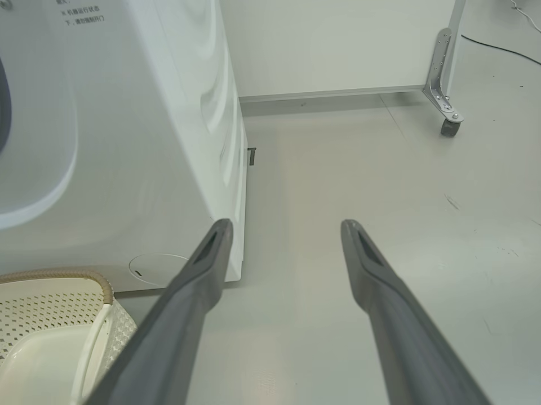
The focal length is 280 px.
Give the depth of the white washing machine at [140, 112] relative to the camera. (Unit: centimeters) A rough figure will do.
23
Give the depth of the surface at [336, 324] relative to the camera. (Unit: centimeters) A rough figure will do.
43
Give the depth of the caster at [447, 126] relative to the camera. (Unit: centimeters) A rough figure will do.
71
